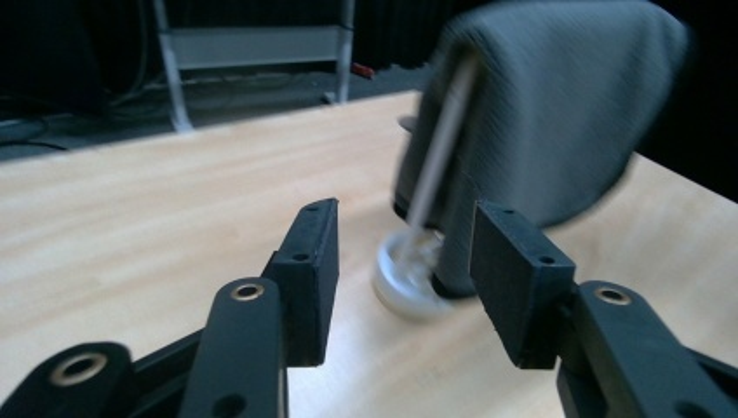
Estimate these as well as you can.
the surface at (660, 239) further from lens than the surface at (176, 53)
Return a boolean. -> false
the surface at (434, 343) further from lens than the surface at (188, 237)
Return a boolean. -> false
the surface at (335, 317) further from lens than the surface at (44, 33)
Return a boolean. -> false
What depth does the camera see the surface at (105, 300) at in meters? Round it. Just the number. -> 0.25
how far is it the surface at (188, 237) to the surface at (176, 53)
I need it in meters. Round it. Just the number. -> 1.40
